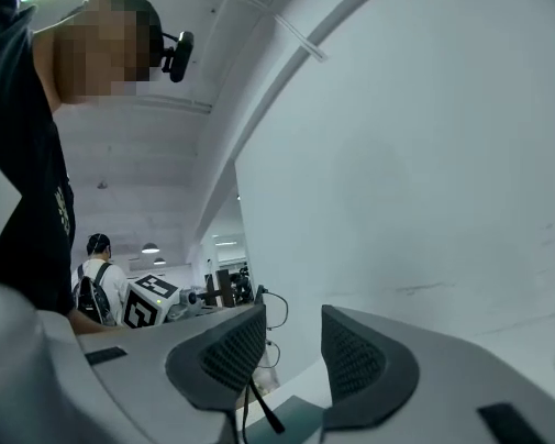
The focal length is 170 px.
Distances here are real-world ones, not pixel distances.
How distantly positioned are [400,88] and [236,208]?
4.607m

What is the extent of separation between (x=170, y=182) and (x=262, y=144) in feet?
13.584

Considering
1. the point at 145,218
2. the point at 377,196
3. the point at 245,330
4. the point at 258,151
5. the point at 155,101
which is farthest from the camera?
the point at 145,218

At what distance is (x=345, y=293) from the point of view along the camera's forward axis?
0.546 m

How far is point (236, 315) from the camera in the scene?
3.49 inches

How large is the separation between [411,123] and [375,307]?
1.863 feet

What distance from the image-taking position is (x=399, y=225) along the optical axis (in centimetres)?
39.5

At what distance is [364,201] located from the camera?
486mm

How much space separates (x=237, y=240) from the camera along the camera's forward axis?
5.083 meters

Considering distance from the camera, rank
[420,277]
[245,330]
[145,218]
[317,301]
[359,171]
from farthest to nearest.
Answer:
[145,218] > [317,301] > [359,171] > [420,277] > [245,330]

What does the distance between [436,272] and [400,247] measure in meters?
0.119

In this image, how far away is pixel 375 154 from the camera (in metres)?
0.442

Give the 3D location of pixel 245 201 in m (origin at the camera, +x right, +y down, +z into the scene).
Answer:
(-0.240, -0.152, 1.237)

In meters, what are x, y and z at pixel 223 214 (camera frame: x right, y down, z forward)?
(-1.548, -0.206, 4.692)

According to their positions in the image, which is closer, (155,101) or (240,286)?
(155,101)

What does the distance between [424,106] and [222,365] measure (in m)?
0.620

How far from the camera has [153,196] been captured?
4.254 meters

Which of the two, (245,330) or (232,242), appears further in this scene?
(232,242)

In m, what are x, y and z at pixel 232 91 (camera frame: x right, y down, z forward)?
(-0.500, -1.382, 1.496)

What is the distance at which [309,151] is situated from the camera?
67.5 cm

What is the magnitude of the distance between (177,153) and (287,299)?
3.496m

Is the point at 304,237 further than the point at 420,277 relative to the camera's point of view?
Yes

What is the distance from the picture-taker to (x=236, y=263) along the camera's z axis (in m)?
4.984
